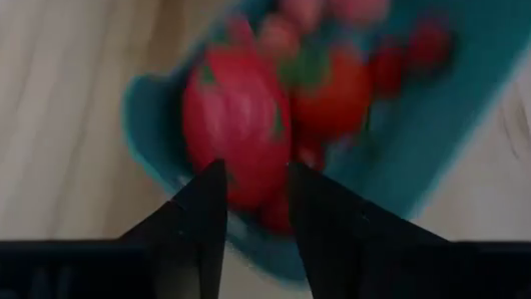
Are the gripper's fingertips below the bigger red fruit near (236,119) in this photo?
yes
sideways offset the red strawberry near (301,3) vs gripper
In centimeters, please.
2.6 cm to the right
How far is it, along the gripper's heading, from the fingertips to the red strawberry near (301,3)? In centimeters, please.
7.4 cm
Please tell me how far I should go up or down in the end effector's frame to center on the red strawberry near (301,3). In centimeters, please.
5.6 cm up
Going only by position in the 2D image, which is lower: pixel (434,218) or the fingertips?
pixel (434,218)
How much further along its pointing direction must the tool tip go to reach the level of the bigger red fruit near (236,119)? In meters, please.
0.017 m
